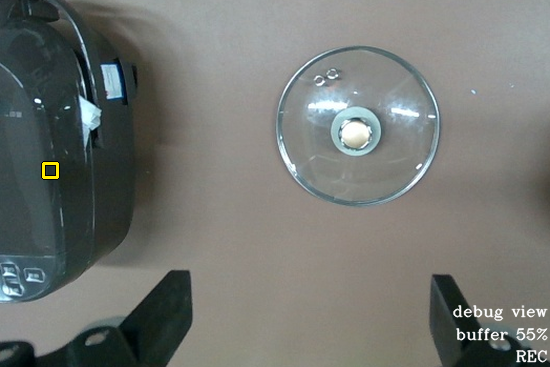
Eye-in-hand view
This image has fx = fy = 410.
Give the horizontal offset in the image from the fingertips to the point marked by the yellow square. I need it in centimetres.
30.7 centimetres to the left.
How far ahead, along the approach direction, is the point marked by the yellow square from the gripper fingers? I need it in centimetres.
28.3 centimetres.
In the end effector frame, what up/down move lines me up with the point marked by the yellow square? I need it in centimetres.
0.6 centimetres up.
